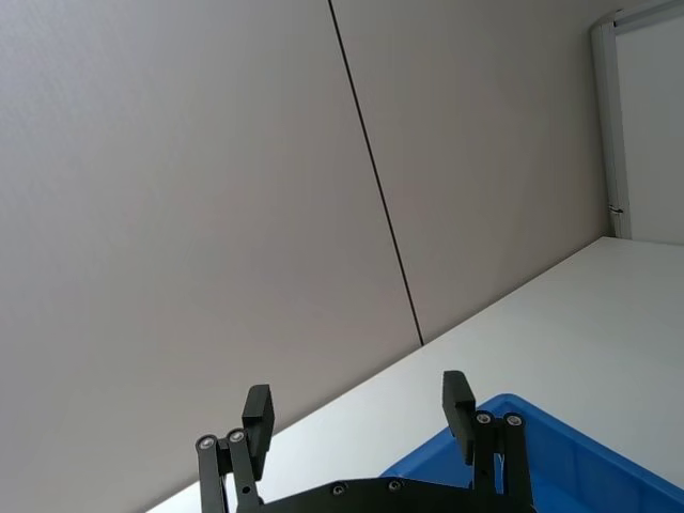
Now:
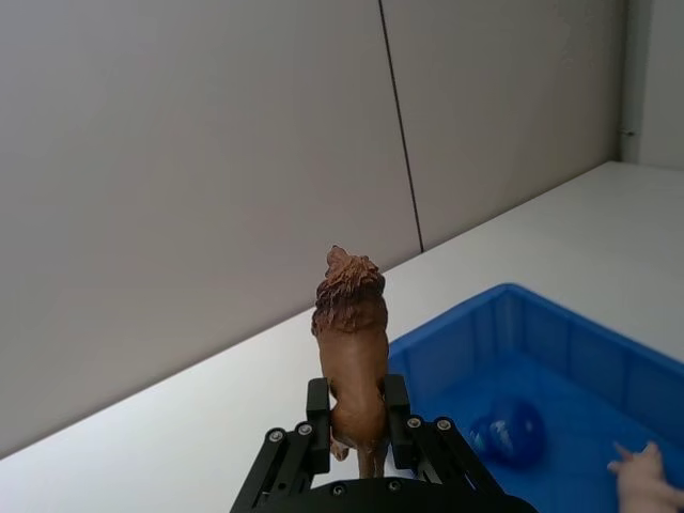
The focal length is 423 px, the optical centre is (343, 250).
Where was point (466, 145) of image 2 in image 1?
[457, 236]
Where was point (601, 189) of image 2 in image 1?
[598, 268]
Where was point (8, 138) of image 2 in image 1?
[1, 274]
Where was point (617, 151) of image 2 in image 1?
[609, 227]
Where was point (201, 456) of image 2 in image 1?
out of view
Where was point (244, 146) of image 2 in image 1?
[234, 260]
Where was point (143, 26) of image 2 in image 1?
[135, 159]
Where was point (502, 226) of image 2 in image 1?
[502, 313]
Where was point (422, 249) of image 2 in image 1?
[422, 342]
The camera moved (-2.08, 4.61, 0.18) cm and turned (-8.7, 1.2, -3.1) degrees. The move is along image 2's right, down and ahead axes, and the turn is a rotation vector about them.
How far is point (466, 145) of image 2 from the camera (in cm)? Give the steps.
In image 1: (457, 236)
Lens distortion: small
With the camera's turn undone = (457, 236) rotated by (8.7, -1.2, 3.1) degrees = (452, 177)
Parallax in y = 177 − 145 = 32 px
Pixels from centre = 177 − 250 = -73 px
Depth = (focal length × move down − pixels from centre × move ahead) ÷ parallax = (423 × 4.61 − (-73) × 0.18) ÷ 32 = (1950.03 − (-13.14)) ÷ 32 = 1963.17 ÷ 32 = 61.3 cm
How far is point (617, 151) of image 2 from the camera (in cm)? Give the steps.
In image 1: (609, 227)
Lens distortion: small
With the camera's turn undone = (609, 227) rotated by (8.7, -1.2, 3.1) degrees = (604, 177)
Parallax in y = 177 − 151 = 26 px
Pixels from centre = 177 − 250 = -73 px
Depth = (focal length × move down − pixels from centre × move ahead) ÷ parallax = (423 × 4.61 − (-73) × 0.18) ÷ 26 = (1950.03 − (-13.14)) ÷ 26 = 1963.17 ÷ 26 = 75.5 cm
